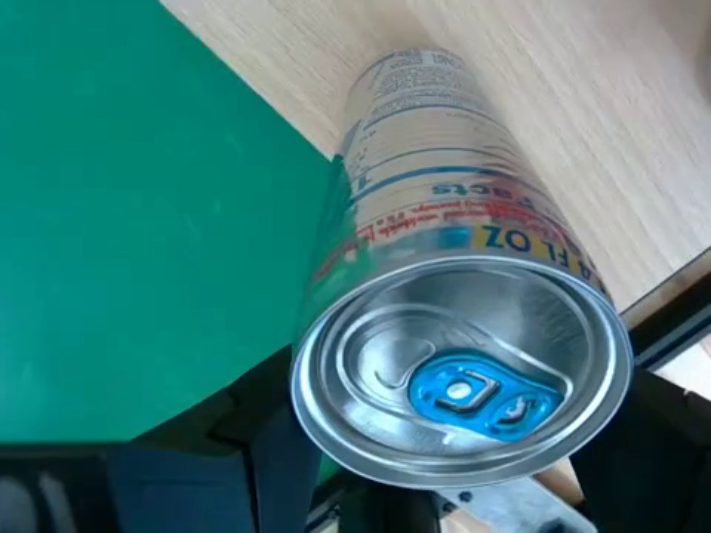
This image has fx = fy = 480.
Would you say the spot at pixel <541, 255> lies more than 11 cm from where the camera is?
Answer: no
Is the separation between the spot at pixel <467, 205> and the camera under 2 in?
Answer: no
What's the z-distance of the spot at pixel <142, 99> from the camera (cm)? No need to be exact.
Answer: Estimated at 20 cm.
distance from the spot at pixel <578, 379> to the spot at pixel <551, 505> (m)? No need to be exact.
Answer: Best guess: 0.25 m.
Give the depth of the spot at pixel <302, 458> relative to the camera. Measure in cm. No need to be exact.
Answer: It's about 9 cm away.
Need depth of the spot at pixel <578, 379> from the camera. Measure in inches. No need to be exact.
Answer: It's roughly 3 in from the lens.
